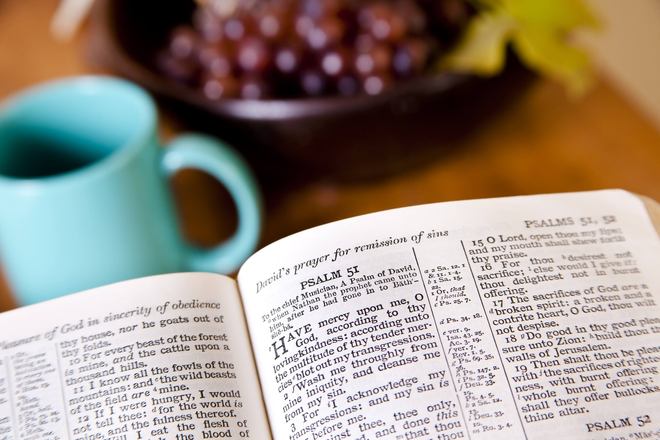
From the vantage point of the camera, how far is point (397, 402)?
206mm

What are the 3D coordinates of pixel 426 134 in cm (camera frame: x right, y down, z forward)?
(7, -6, 38)

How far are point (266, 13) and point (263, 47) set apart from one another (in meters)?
0.03

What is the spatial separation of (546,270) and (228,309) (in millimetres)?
144

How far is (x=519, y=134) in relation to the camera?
0.46m

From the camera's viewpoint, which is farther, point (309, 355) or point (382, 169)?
point (382, 169)

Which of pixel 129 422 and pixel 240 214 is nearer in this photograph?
pixel 129 422

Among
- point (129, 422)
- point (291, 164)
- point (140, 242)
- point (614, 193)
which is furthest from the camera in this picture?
point (291, 164)

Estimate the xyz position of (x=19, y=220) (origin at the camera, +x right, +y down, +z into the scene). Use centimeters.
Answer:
(-17, 0, 28)

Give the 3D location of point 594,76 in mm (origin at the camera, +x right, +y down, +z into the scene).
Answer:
(242, -132, 481)

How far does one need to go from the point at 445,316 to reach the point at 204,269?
194 millimetres

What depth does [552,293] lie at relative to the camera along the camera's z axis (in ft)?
0.75

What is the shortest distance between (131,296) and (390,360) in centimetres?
12

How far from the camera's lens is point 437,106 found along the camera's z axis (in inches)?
14.2

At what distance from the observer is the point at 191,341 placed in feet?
0.74

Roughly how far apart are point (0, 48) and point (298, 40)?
37 centimetres

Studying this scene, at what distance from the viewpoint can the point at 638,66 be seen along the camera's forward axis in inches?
28.7

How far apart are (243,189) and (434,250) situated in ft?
0.47

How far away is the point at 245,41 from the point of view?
383 mm

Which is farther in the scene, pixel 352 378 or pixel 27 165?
pixel 27 165

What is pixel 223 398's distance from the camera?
22cm

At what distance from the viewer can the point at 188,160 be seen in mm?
324

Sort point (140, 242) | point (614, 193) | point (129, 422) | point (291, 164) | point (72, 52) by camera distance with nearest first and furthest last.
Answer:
point (129, 422)
point (614, 193)
point (140, 242)
point (291, 164)
point (72, 52)
